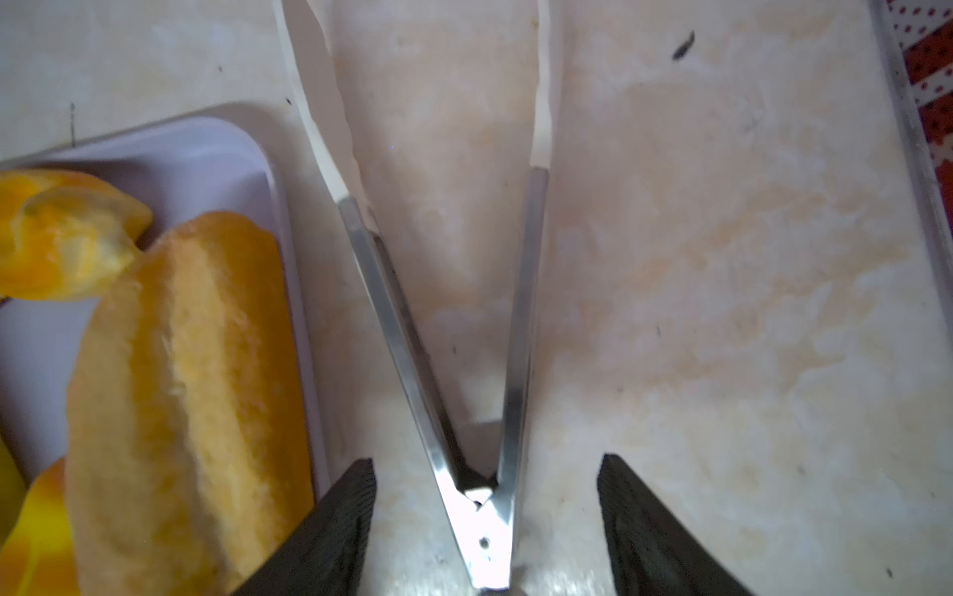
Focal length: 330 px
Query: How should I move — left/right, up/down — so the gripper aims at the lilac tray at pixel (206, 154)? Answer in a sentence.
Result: For the TCP to aim directly at the lilac tray at pixel (206, 154), the required in-plane correction is 121 mm to the left and 72 mm up.
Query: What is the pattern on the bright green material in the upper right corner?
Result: It's red and white, not green, with dots.
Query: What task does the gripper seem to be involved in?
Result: It seems to be picking up or using a pair of tongs, probably to handle food.
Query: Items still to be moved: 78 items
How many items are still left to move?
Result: There are 78 items left to move.
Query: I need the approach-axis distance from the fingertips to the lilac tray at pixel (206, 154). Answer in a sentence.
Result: The axial distance from the jaws to the lilac tray at pixel (206, 154) is 98 mm.
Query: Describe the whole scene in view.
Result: A pair of open metal tongs with pale ends lies on a light, marbled surface. To the left is a pale purple tray holding a bread roll and some yellow-orange items, and red and white patterned material shows at the upper right. Two dark gripper fingers reach in from the bottom edge.
